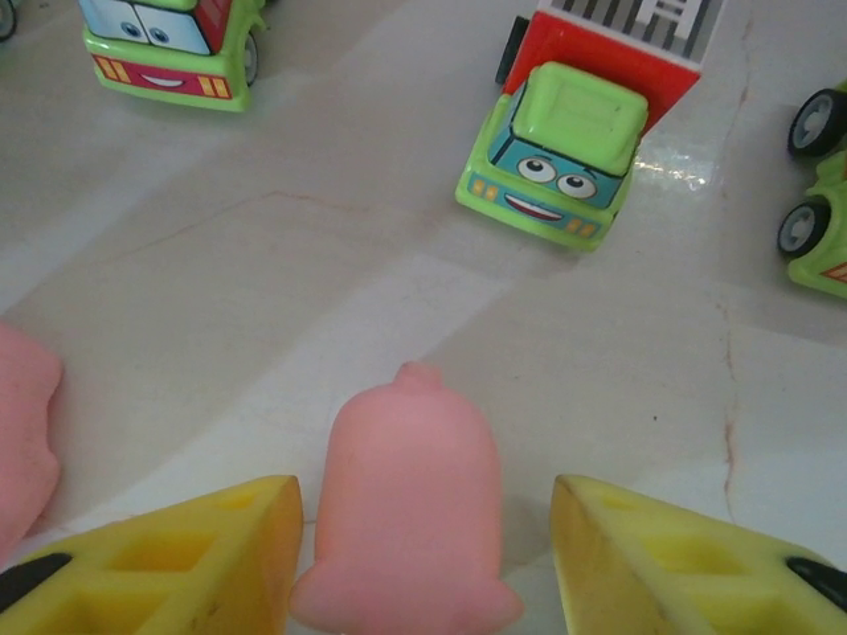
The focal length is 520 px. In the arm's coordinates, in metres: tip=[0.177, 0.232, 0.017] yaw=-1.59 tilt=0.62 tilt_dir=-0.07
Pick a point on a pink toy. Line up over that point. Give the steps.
Pink toy: at (406, 539)
Spot straight below the gripper: (428, 503)
Offset right in the picture ~ -0.004 m
Offset up in the picture ~ -0.001 m
Picture right, in the arm's axes = (cos(yaw), sin(yaw)) = (cos(-1.59), sin(-1.59)) = (-0.019, -1.000)
Picture up, in the arm's axes = (-sin(yaw), cos(yaw)) = (1.000, -0.019)
Move = offset right * picture right + offset up * picture up = -0.004 * (-0.019, -1.000) + (-0.001) * (1.000, -0.019) = (-0.001, 0.004) m
Goal = tip + move = (0.177, 0.232) + (-0.001, 0.004) = (0.176, 0.236) m
Length of the move = sqrt((-0.001)**2 + 0.004**2) = 0.004 m
Lined up already (within 0.02 m)? 0.004 < 0.02, so yes
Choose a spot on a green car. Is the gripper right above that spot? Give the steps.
Green car: at (548, 171)
Spot straight below the gripper: (428, 503)
Offset right in the picture ~ 0.019 m
Offset up in the picture ~ 0.056 m
Picture right, in the arm's axes = (cos(yaw), sin(yaw)) = (cos(-1.59), sin(-1.59)) = (-0.019, -1.000)
Picture up, in the arm's axes = (-sin(yaw), cos(yaw)) = (1.000, -0.019)
Move = offset right * picture right + offset up * picture up = 0.019 * (-0.019, -1.000) + 0.056 * (1.000, -0.019) = (0.056, -0.020) m
Goal = tip + move = (0.177, 0.232) + (0.056, -0.020) = (0.233, 0.212) m
Length of the move = sqrt(0.056**2 + (-0.020)**2) = 0.059 m
Lined up (within 0.02 m)? 0.059 >= 0.02, so no
